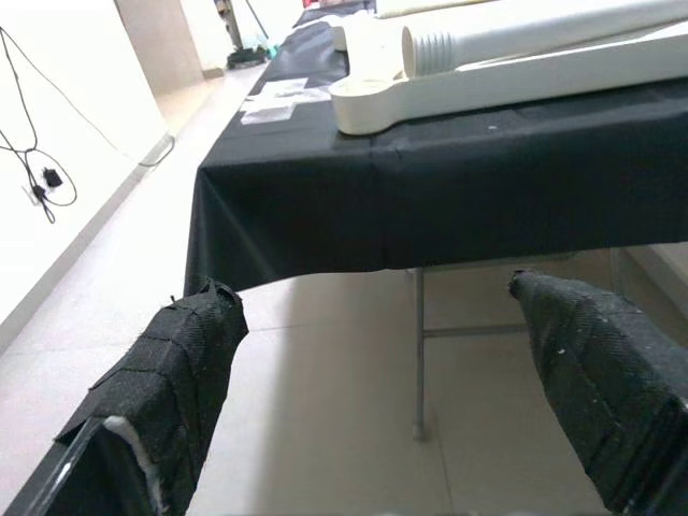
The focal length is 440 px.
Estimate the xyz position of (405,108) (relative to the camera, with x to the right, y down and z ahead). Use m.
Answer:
(0.048, -0.125, 0.365)

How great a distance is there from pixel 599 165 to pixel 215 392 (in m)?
0.339

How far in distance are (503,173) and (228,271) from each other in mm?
254

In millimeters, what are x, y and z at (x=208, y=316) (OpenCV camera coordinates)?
(-28, 12, 85)

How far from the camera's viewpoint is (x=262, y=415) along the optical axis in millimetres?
1055

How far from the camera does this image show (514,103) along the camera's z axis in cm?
37.1

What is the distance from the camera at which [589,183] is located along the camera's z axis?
33.1 cm

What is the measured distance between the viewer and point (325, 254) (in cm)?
38.7

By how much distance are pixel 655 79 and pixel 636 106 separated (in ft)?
0.178

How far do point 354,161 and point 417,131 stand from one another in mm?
60

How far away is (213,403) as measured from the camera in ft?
0.265

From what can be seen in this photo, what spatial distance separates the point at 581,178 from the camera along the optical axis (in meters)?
0.331

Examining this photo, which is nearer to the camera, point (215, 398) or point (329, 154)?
point (215, 398)

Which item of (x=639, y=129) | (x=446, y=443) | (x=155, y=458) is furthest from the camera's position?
(x=446, y=443)

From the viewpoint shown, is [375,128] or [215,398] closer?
[215,398]

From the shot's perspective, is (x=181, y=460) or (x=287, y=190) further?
(x=287, y=190)

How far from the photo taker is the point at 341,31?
25.77 inches

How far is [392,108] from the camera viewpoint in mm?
365

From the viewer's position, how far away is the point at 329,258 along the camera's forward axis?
0.388m

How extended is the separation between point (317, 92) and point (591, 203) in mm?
341

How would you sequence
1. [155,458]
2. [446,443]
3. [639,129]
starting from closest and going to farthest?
[155,458]
[639,129]
[446,443]

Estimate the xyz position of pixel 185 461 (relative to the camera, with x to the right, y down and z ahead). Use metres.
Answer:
(-0.027, 0.034, 0.073)

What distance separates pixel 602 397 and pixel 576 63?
1.213 feet
